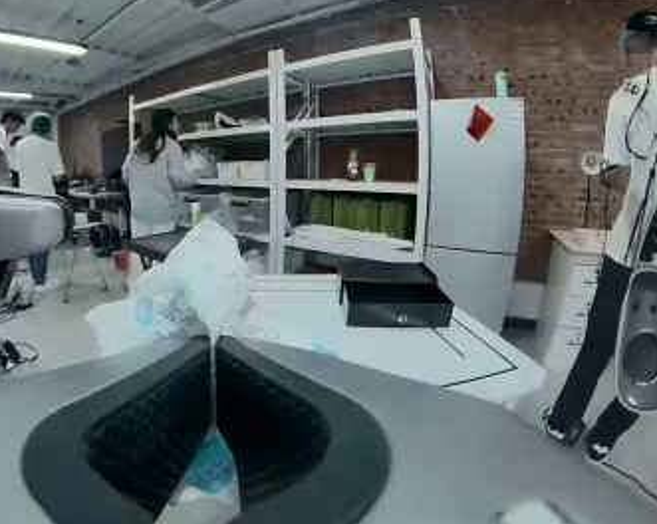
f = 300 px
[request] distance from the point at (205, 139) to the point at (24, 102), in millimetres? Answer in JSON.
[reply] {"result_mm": 4608}
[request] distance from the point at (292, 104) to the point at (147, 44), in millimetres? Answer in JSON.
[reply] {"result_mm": 2543}
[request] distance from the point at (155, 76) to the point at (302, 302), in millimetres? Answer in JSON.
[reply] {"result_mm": 4301}
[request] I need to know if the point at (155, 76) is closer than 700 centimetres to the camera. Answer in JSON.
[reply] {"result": true}
